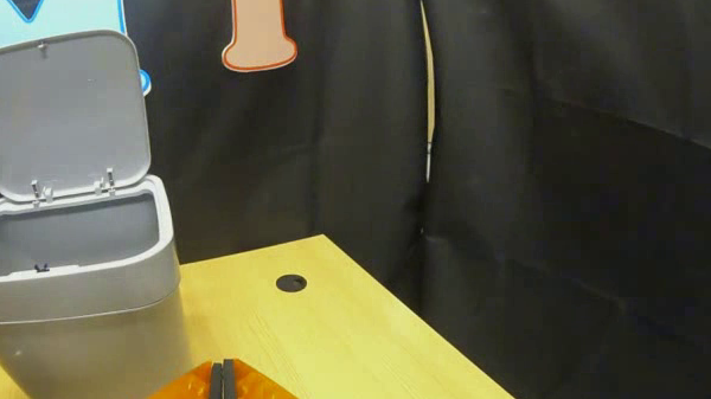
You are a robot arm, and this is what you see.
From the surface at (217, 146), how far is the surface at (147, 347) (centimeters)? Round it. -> 44
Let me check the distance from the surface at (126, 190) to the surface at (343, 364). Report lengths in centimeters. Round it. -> 36
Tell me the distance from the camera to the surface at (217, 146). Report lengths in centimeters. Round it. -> 61
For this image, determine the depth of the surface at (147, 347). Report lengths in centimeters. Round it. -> 25
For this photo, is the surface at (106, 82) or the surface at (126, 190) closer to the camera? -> surface at (106, 82)
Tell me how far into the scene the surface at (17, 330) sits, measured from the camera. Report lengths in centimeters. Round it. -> 18
